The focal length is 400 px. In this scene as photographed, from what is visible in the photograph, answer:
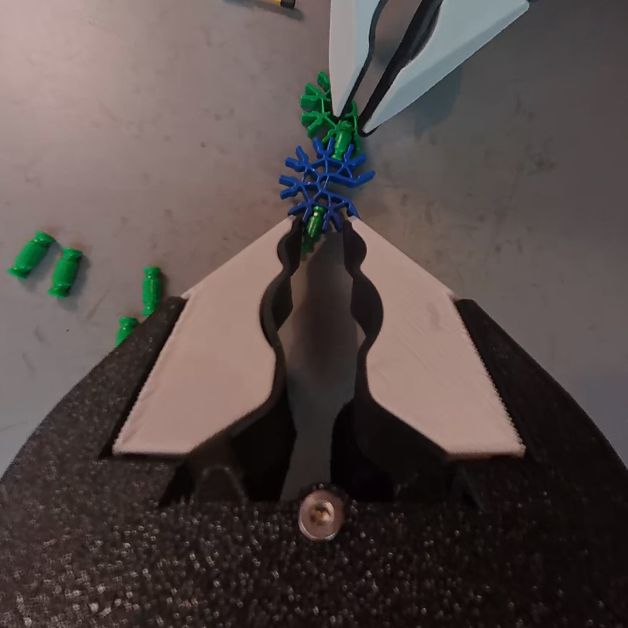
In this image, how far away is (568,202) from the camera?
0.568ft

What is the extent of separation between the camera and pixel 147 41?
15.3 centimetres

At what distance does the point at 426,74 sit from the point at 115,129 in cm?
12.0

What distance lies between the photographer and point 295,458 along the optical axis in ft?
0.508

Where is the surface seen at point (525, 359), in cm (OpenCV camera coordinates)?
(4.3, 0.9, 8.1)

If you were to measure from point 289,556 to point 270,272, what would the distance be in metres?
0.067

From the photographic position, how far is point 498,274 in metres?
0.168

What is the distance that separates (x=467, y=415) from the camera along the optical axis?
71 millimetres

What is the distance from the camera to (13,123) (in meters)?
0.146

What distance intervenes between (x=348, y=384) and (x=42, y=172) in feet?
0.462

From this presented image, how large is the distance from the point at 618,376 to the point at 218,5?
237 mm

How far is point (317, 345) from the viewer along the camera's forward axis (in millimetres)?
157

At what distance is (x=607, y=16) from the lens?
18.0cm

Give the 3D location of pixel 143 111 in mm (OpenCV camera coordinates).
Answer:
(-68, -82, 152)

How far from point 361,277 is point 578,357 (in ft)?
0.408

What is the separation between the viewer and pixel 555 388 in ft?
0.249

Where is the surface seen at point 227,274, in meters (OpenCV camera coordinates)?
(-0.023, -0.011, 0.105)
